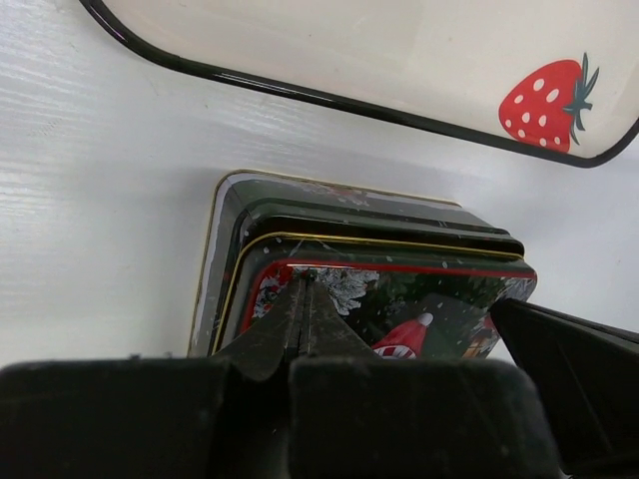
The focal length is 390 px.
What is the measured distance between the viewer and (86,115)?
6.19 inches

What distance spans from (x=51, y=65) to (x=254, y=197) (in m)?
0.090

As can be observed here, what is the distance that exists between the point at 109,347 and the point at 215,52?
16.1cm

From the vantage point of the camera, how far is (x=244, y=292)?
14.9 cm

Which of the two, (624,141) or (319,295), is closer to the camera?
(319,295)

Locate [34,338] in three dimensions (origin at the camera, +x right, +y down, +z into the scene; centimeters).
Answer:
(-14.3, 4.7, 19.1)

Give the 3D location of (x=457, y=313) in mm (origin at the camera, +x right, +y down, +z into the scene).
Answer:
(69, 35, 200)

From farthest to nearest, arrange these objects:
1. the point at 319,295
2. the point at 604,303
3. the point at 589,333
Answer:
the point at 604,303, the point at 589,333, the point at 319,295

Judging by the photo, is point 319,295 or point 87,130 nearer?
point 319,295

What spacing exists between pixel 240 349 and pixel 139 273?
0.139 m

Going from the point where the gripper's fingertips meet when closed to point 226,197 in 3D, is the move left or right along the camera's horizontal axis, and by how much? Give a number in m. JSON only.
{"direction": "left", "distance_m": 0.040}

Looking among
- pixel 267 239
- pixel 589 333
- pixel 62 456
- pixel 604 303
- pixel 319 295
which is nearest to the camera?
pixel 62 456

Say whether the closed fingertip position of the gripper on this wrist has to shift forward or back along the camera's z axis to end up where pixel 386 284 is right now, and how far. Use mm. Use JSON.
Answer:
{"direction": "forward", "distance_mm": 20}

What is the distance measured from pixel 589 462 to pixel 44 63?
0.893 feet

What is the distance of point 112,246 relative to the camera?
186mm

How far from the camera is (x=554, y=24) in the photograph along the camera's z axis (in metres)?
0.223

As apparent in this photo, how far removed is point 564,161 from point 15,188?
1.017 feet

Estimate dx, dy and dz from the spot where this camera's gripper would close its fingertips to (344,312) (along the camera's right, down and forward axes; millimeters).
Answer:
(15, 13, 18)

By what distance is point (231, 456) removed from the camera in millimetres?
44

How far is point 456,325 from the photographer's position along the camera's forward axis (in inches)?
8.06

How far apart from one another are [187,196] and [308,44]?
3.55 inches

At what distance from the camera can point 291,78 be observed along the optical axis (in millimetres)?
179

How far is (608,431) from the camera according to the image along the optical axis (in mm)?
165

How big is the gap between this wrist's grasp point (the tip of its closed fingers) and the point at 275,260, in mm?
17

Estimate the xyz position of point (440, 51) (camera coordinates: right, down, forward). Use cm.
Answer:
(6.2, -10.1, 20.3)

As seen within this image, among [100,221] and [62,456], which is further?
[100,221]

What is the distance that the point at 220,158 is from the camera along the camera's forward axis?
187 millimetres
